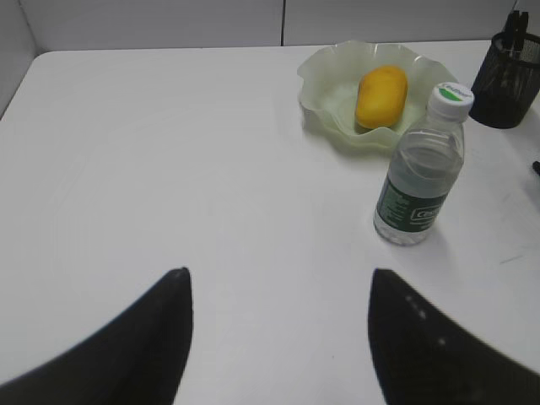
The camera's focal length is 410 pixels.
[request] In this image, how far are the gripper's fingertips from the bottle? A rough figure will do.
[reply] ~27 cm
